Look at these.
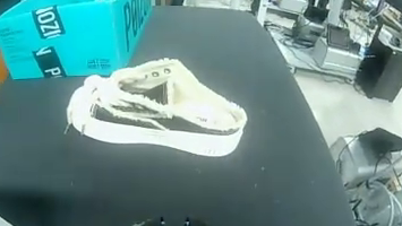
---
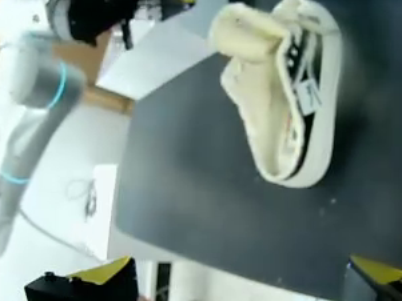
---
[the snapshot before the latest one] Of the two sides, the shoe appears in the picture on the left.
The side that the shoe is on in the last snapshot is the right.
